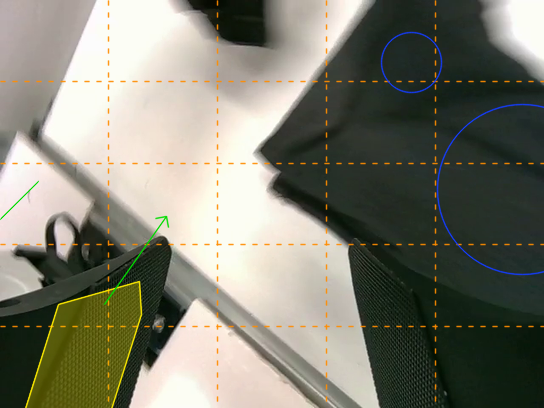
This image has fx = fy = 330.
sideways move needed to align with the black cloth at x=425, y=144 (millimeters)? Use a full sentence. The horizontal offset in the image from the tool tip to the black cloth at x=425, y=144 is 142mm right.
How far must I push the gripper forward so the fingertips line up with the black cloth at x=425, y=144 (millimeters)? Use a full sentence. The along-axis distance from the fingertips to the black cloth at x=425, y=144 works out to 150mm.
